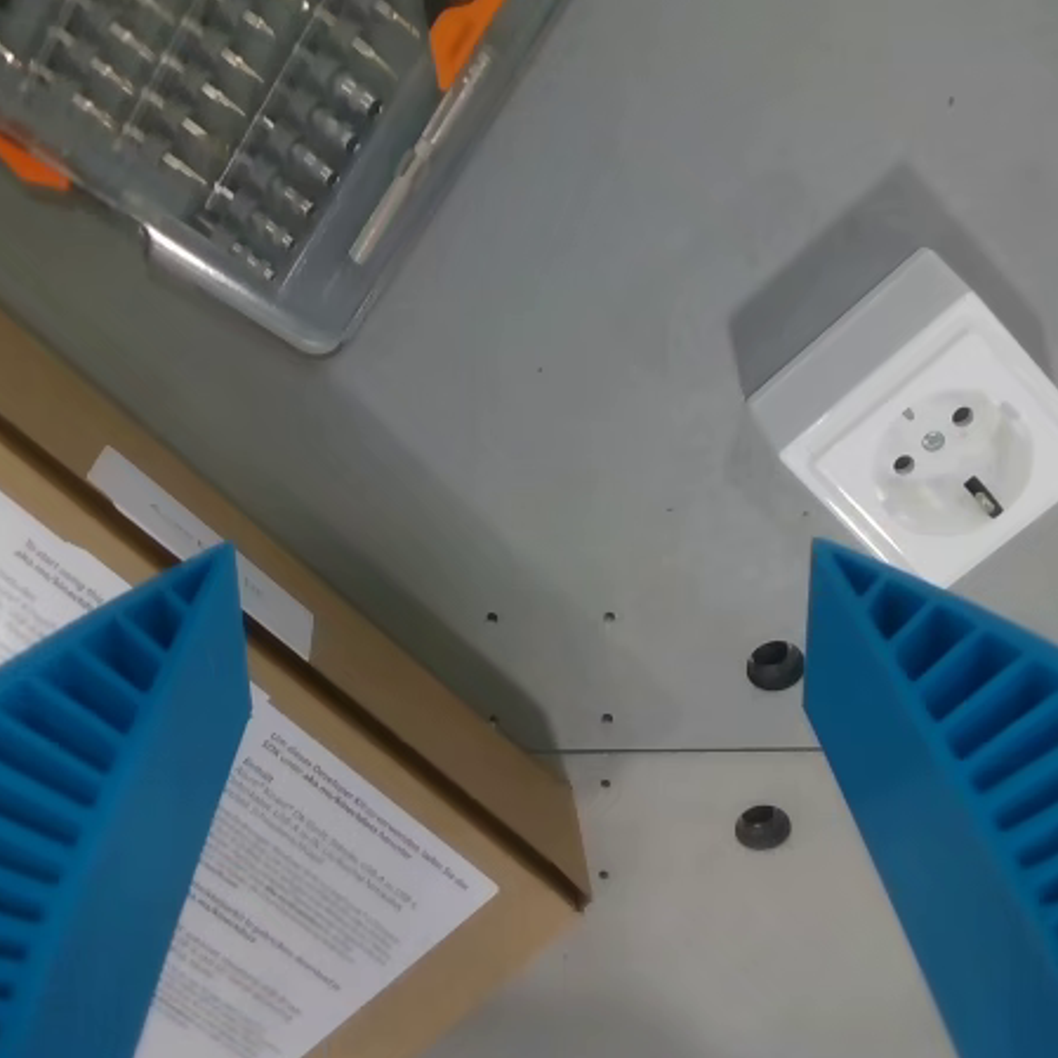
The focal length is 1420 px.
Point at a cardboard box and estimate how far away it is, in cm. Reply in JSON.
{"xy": [536, 849], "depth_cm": 40.7}
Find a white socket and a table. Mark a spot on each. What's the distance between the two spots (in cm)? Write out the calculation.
White socket: at (929, 425), depth: about 37.1 cm
Table: at (630, 389), depth: about 40.6 cm
Difference across the image: about 7.6 cm
Depth difference = 40.6 - 37.1 = 3.5 cm
Total distance = sqrt(difference across the image^2 + depth difference^2) = sqrt(7.6^2 + 3.5^2) = 8.4 cm
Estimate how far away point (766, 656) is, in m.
0.445
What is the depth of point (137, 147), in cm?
36.0
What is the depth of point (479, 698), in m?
0.450
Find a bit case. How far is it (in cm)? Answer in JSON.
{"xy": [206, 107], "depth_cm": 35.6}
